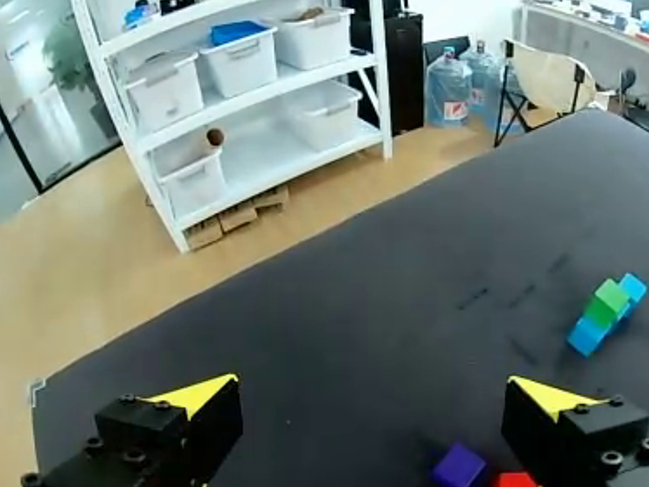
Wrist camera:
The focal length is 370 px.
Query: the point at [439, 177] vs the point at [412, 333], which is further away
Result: the point at [439, 177]
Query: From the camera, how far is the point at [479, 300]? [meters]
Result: ~0.347 m
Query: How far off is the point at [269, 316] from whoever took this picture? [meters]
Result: ~0.378 m
